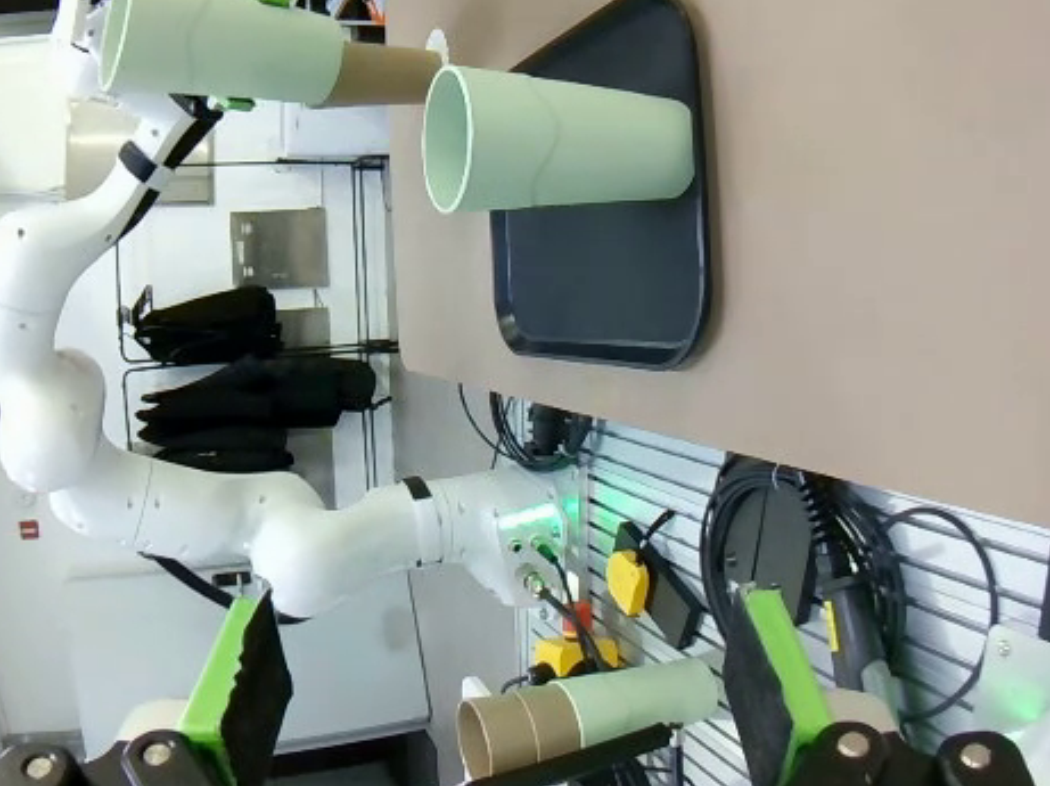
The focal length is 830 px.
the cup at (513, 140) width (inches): 2.9
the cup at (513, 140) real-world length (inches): 6.7
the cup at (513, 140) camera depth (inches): 17.4
